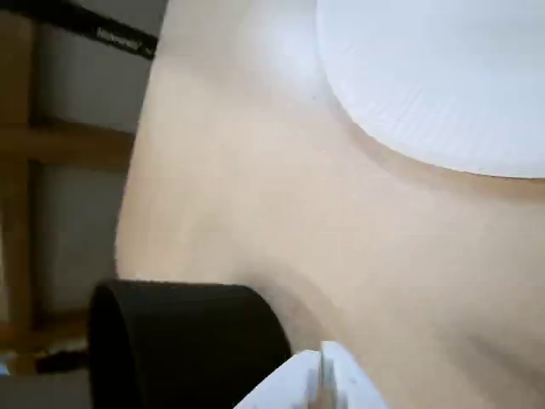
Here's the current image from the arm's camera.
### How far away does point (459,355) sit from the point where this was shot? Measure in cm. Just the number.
10.6

